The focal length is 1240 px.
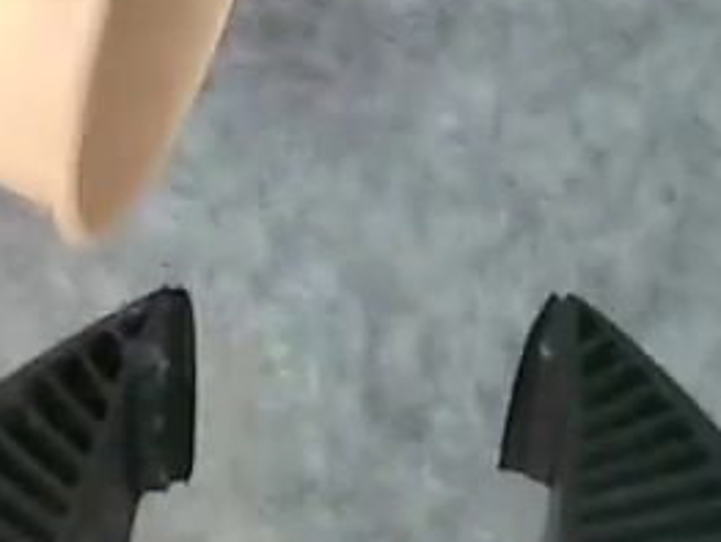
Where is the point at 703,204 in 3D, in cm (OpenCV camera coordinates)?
(5.4, -1.1, 20.1)

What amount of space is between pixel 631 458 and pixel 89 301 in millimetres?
116

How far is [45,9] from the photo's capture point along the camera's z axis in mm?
119

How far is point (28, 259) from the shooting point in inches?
7.90

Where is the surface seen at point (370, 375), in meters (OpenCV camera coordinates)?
(0.001, 0.017, 0.207)

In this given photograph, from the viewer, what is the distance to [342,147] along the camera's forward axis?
0.647 feet

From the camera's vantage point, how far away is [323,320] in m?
0.204

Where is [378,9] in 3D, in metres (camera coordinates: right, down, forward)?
(0.003, -0.041, 0.192)

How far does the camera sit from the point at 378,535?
0.701 feet

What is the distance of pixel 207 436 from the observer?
0.209 meters

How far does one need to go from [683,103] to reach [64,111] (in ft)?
0.360

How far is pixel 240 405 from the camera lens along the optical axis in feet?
0.680

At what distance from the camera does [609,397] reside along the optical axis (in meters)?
0.116

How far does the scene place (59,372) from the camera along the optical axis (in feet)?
0.377

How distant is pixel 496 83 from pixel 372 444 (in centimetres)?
6.3

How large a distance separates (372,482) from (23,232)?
7.1 centimetres

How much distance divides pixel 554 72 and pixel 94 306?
0.273ft

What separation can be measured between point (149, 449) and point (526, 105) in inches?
3.86
